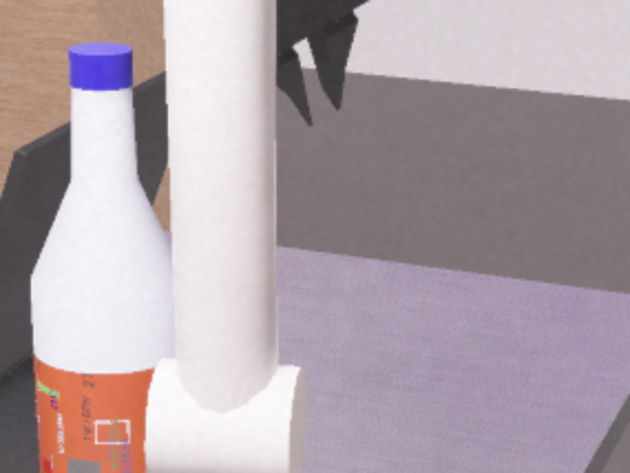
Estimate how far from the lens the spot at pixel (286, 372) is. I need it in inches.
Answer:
27.8
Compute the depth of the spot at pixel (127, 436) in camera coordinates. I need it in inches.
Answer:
32.6
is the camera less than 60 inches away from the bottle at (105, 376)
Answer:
Yes.
